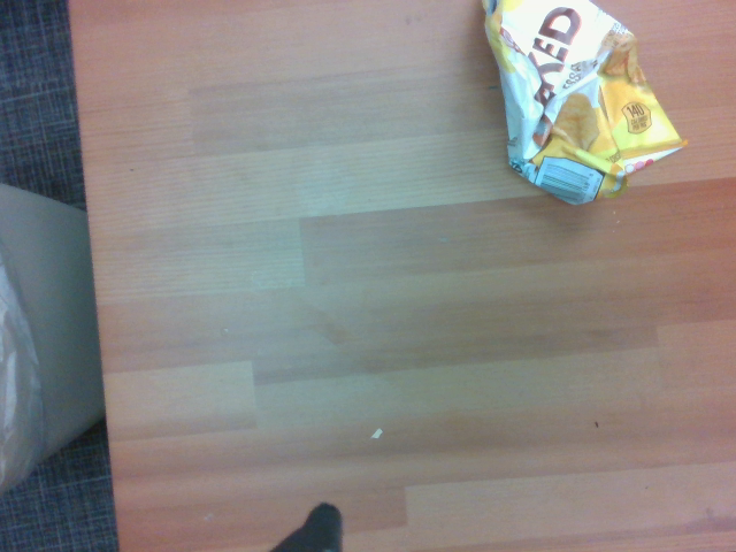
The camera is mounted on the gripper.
1. Tell me if pixel (418, 22) is nearer to the camera than 1 m.
Yes
2. What distance separates pixel (649, 485) from the chip bag seen at (580, 104)?
0.252 m
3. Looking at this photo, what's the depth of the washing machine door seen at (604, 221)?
Washing machine door not found
4. What's the camera depth reading for the wooden tabletop seen at (378, 300)?
0.466 m
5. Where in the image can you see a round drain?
Not in this picture
